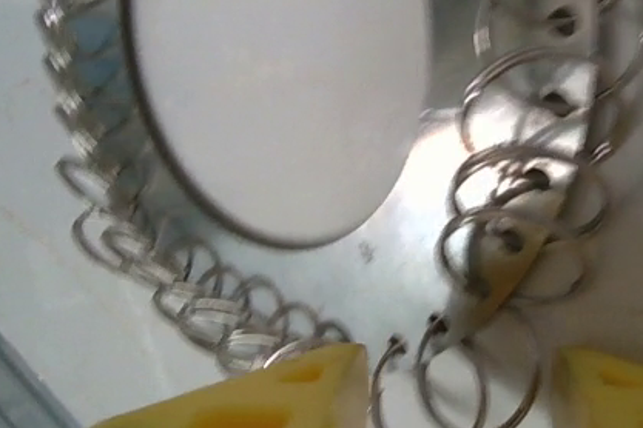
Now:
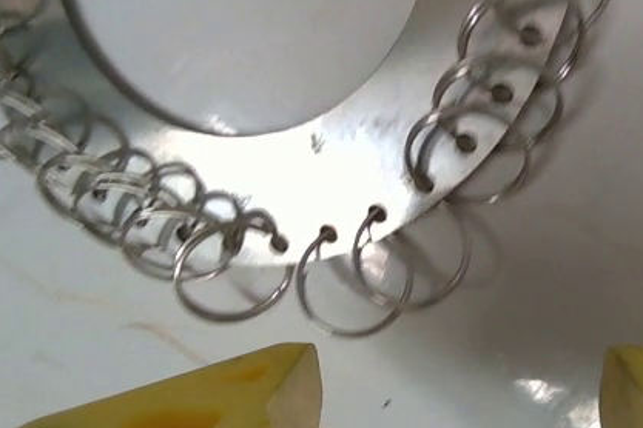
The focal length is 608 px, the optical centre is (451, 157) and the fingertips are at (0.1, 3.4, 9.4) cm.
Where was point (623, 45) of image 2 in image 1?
out of view
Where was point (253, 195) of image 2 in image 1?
[325, 305]
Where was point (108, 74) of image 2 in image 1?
[196, 198]
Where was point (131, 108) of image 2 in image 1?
[217, 228]
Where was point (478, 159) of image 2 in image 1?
[529, 260]
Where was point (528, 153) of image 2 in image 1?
[582, 249]
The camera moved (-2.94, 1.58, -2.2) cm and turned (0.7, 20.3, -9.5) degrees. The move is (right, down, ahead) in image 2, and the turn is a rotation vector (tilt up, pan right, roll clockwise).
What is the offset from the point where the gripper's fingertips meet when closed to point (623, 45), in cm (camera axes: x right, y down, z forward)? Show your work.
Same point in image 1: out of view, so can't triangulate
Depth by eye ≈ 10.8 cm
Right of the camera = (x - centre x) × depth / focal length = (623 - 451) × 10.8 / 608 = 3.1 cm
Down from the camera = (y - centre y) × depth / focal length = (45 - 157) × 10.8 / 608 = -2.0 cm
From the fingertips = (right, down, depth) - fingertips = (3.1, -2.0, 10.8) - (0.1, 3.4, 9.4) = (3.0, -5.4, 1.4) cm
Between the fingers? no
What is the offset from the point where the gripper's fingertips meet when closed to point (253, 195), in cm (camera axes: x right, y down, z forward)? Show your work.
Same point in image 1: (325, 305)
Lens distortion: small
With the camera's turn undone = (325, 305) rotated by (-0.7, -20.3, 9.5) degrees = (42, 291)
Parallax in x = 42 - 253 = -211 px
Pixels from centre = 42 - 451 = -409 px
Depth = (focal length × move right - pixels from centre × move ahead) / parallax = (608 × (-2.94) - (-409) × (-2.2)) / (-211) = (-1787.52 - 899.8) / (-211) = -2687.32 / (-211) = 12.7 cm
Right of the camera = (x - centre x) × depth / focal length = (253 - 451) × 12.7 / 608 = -4.1 cm
Down from the camera = (y - centre y) × depth / focal length = (195 - 157) × 12.7 / 608 = 0.8 cm
From the fingertips = (right, down, depth) - fingertips = (-4.1, 0.8, 12.7) - (0.1, 3.4, 9.4) = (-4.2, -2.6, 3.3) cm
Between the fingers? no
